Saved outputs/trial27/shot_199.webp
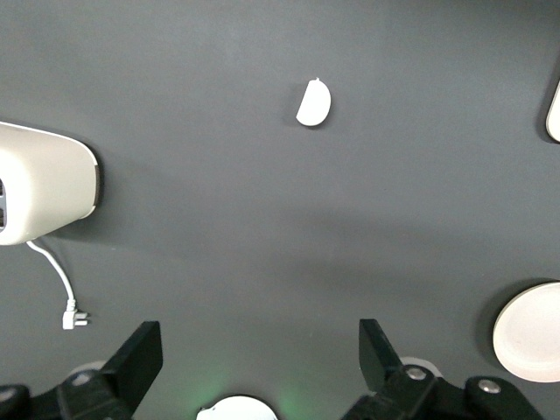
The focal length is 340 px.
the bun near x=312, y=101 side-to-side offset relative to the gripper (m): 0.053 right
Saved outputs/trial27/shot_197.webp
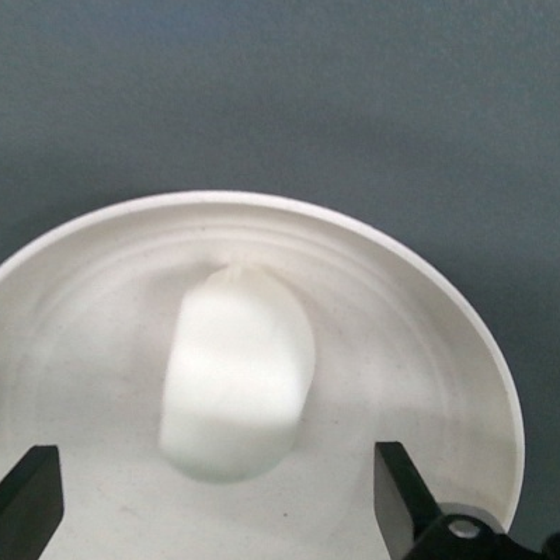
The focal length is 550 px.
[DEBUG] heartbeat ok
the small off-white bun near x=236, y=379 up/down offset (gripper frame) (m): 0.025 up
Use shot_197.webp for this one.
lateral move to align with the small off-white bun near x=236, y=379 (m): 0.004 right
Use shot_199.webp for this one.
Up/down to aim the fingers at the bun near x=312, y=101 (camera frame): up
